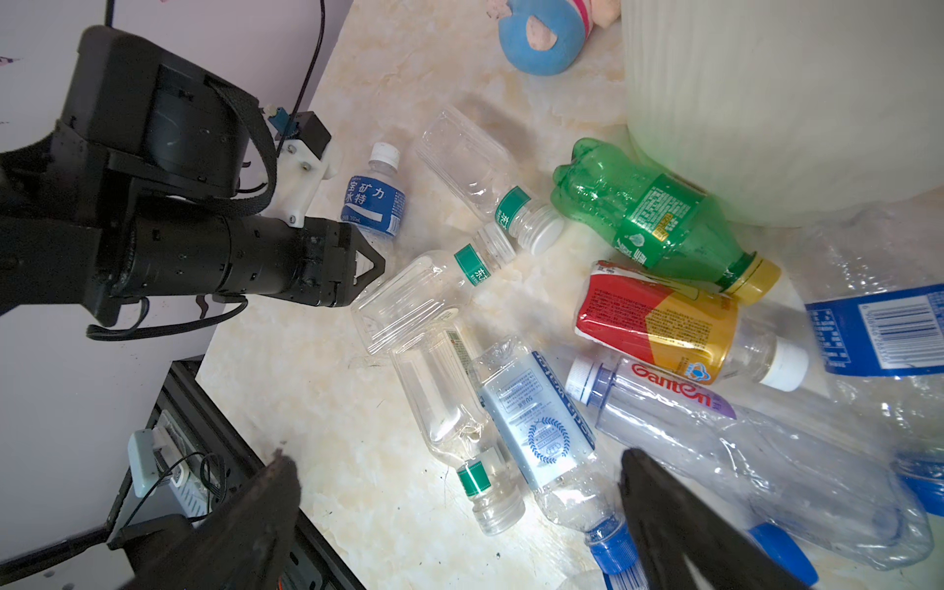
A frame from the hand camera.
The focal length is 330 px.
Q: how far left right up down to get on the green soft-drink bottle @ <660, 220>
A) 5.5 inches right; 0.8 inches down
B) 5.5 inches left; 0.8 inches up
C) 5.5 inches right; 0.8 inches up
D) 5.5 inches left; 0.8 inches down
A: C)
Q: Distance the end effector must still advance to come level with the green soft-drink bottle @ <660, 220>?
A) 4.4 inches
B) 12.1 inches
C) 6.1 inches
D) 8.6 inches
A: C)
